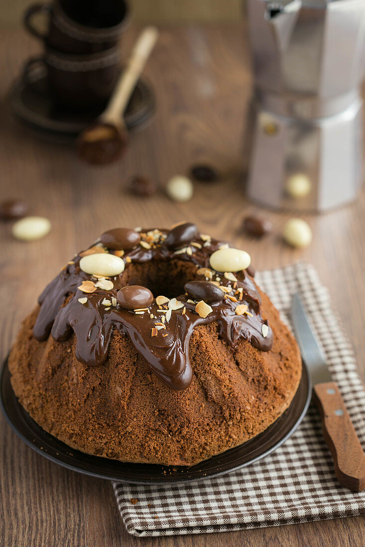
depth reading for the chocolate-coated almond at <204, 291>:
26.1 in.
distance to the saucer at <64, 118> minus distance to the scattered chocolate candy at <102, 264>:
13.2 in.
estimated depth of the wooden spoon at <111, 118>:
39.2 in.
